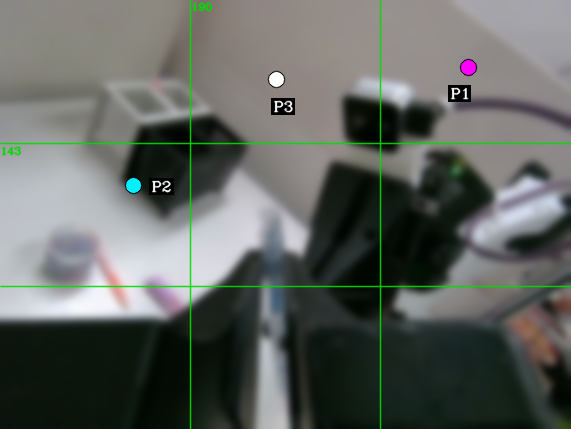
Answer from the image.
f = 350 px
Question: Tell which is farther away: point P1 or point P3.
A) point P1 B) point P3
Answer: B

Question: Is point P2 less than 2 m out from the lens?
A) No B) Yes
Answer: B

